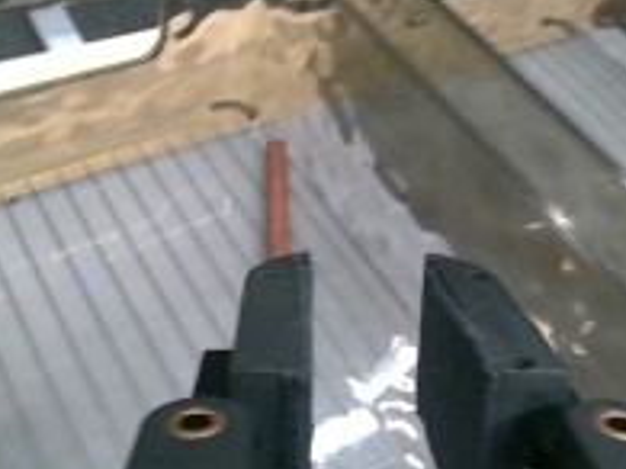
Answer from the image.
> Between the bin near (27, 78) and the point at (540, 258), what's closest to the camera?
The point at (540, 258)
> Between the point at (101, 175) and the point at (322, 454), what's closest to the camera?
The point at (322, 454)
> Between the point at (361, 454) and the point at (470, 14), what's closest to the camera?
The point at (361, 454)
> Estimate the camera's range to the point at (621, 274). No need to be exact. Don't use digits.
Seven inches
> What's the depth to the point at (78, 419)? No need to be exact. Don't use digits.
Seven inches
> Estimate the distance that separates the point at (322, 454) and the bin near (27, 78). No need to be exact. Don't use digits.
Six inches
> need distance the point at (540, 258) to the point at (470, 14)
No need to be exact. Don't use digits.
Seven inches
